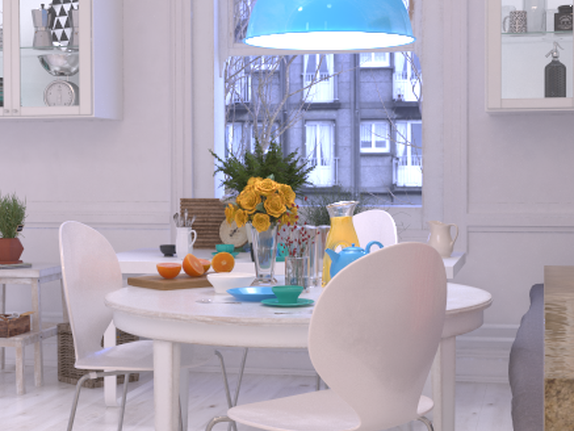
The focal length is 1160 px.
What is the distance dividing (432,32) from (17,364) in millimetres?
2441

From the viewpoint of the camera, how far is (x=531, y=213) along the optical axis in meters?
5.38

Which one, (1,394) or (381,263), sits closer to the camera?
(381,263)

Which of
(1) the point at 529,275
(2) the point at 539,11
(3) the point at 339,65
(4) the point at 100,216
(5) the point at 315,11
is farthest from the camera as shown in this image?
(3) the point at 339,65

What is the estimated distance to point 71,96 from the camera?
543cm

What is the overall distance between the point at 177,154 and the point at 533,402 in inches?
135

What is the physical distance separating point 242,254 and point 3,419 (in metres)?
1.22

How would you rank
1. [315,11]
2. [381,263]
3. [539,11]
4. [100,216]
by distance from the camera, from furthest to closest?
[100,216] → [539,11] → [315,11] → [381,263]

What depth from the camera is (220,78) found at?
5829 millimetres

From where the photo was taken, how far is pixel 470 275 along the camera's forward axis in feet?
17.9

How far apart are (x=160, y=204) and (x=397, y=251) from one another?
11.1 ft

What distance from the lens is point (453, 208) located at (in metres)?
5.46

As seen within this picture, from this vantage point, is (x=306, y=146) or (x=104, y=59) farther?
(x=306, y=146)

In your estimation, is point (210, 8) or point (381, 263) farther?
point (210, 8)

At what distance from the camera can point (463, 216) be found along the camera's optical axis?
17.9 ft

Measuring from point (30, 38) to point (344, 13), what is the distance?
2.39 metres

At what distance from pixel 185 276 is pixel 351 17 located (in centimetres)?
96

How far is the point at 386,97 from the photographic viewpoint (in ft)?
29.1

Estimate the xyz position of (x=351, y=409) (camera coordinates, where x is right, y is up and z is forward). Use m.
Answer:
(0.15, -0.46, 2.77)

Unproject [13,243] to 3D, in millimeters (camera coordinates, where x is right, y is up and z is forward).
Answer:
(-1274, -131, 5421)

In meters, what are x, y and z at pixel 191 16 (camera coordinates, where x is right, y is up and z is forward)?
(-0.47, 0.98, 5.71)

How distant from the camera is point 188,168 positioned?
5.74 metres

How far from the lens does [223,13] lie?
228 inches
